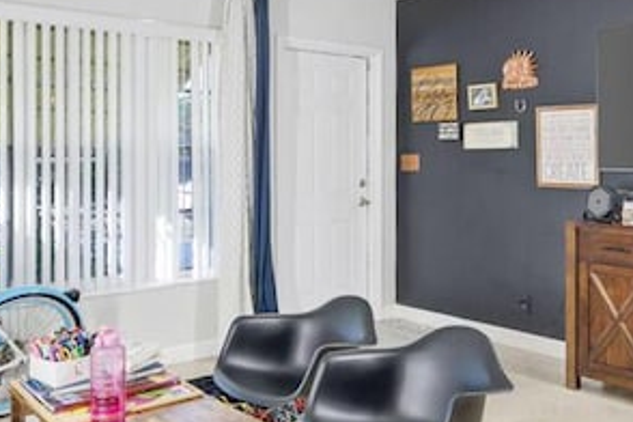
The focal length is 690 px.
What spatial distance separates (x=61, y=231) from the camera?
374 cm

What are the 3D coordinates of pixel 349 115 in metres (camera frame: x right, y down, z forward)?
(0.24, -0.73, 5.17)

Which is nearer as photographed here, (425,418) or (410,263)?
(425,418)

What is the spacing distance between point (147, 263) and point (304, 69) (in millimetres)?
1763

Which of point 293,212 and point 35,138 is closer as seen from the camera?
point 35,138

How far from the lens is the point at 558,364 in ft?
14.0

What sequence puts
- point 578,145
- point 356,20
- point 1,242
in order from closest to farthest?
point 1,242, point 578,145, point 356,20

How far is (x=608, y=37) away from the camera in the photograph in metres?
3.89

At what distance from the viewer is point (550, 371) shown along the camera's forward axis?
4154mm

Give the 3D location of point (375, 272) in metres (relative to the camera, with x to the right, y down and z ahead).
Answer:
(0.44, 0.45, 5.31)

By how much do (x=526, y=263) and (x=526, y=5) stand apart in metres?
1.65

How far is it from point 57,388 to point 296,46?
10.0 ft

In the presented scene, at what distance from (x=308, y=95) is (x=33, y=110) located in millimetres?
1971

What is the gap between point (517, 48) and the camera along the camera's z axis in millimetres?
4462

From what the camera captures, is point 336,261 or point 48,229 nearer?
point 48,229

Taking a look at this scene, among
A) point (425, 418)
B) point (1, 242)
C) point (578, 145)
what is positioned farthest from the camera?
point (578, 145)

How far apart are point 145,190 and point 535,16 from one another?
2.66 m

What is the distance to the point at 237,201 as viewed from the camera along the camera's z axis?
4322 millimetres

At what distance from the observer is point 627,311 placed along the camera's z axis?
3.63 m

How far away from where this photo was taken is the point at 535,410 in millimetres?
3557

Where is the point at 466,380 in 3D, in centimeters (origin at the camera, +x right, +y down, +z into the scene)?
(46, 52, 223)

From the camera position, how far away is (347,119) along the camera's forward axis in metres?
5.16

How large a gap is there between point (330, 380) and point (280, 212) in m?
2.37
